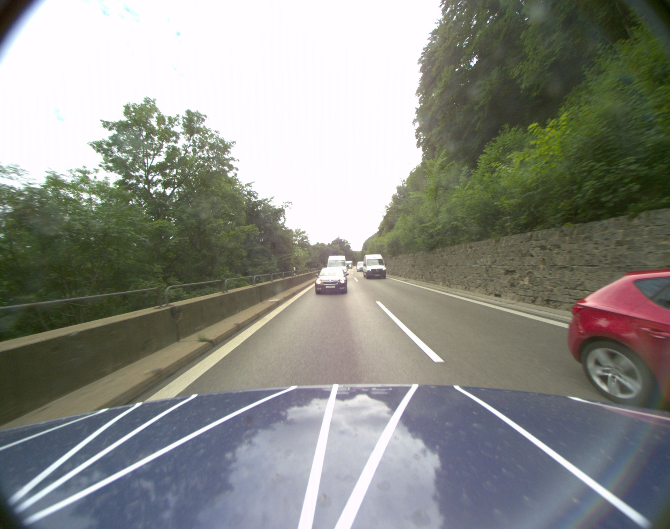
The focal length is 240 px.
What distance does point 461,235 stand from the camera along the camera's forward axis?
44.3 feet

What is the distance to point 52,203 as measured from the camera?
6896 millimetres

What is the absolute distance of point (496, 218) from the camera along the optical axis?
10.2 meters

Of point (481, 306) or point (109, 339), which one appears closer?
point (109, 339)

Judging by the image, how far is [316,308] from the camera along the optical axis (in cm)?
914

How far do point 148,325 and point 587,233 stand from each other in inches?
403

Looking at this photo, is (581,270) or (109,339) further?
(581,270)

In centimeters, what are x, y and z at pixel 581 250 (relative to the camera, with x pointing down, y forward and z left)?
(-45, 627, -654)

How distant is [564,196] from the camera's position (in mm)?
6844

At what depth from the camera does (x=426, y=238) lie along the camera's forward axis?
17.2 m

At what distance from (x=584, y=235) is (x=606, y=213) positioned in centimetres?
64

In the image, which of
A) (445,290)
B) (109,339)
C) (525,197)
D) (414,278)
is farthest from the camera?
(414,278)

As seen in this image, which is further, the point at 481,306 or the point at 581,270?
the point at 481,306

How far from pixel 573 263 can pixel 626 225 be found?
4.38 ft

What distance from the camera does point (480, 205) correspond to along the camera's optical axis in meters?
10.8

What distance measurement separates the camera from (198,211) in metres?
13.6

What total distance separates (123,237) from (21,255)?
391 centimetres

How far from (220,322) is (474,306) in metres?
8.53

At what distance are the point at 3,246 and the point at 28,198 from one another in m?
1.70

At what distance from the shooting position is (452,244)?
14.5m

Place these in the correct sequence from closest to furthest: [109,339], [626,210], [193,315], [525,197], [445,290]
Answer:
[109,339] < [193,315] < [626,210] < [525,197] < [445,290]

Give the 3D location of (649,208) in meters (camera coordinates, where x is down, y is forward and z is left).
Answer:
(-1.29, 5.20, -6.92)

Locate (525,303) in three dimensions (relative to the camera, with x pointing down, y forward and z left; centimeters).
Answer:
(57, 372, -298)
